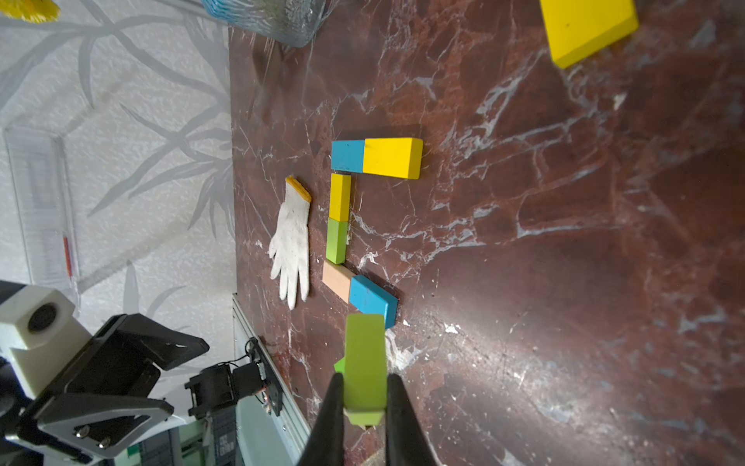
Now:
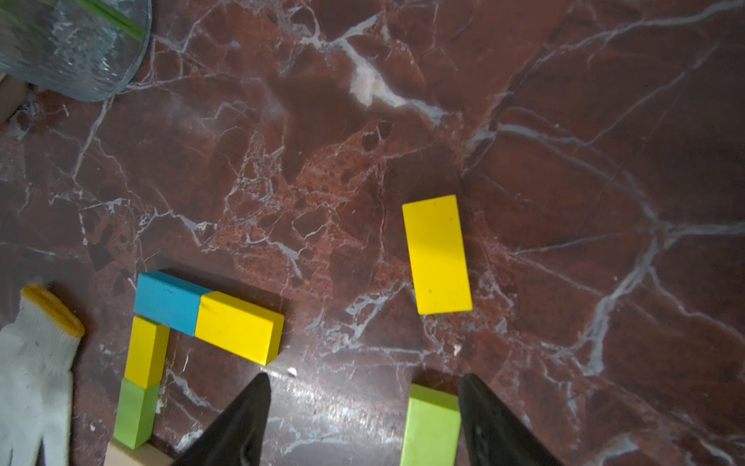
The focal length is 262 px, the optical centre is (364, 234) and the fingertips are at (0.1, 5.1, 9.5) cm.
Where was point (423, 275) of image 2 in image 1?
[558, 10]
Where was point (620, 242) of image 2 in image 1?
out of view
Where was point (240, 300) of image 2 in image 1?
[391, 137]
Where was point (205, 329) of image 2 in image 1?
[368, 163]
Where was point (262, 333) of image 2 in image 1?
[404, 149]
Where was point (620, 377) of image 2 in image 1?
out of view
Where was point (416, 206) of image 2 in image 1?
out of view
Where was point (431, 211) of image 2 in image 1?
out of view
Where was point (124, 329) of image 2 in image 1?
[328, 191]
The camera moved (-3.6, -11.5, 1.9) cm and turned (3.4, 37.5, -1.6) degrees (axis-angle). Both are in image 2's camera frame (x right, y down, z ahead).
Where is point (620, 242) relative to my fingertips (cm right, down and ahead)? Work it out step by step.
Same point in image 1: out of view, so can't triangulate
Estimated depth ≈ 13.9 cm
Right of the camera = (x − centre x) × depth / focal length = (620 − 364) × 13.9 / 262 = 13.6 cm
Down from the camera = (y − centre y) × depth / focal length = (242 − 234) × 13.9 / 262 = 0.4 cm
From the fingertips = (right, down, depth) − fingertips = (13.6, 0.4, 13.9) − (0.1, 5.1, 9.5) = (13.5, -4.7, 4.4) cm
If I closed now, would that point be between the fingertips? no
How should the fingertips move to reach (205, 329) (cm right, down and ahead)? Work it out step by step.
Same point in image 1: (368, 163)
Lens distortion: small, but non-square pixels can throw off triangulation
Estimated depth ≈ 18.8 cm
Right of the camera ≈ -11.4 cm
Down from the camera ≈ 6.4 cm
From the fingertips = (right, down, depth) − fingertips = (-11.4, 6.4, 18.8) − (0.1, 5.1, 9.5) = (-11.5, 1.3, 9.3) cm
If I closed now, would that point be between the fingertips? no
